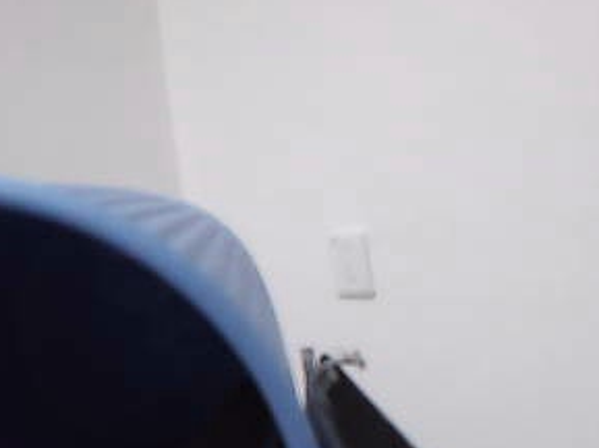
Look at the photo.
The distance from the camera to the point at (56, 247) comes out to 0.186m.
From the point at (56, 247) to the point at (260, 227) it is 1.217m.
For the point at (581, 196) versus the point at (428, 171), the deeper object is the point at (428, 171).
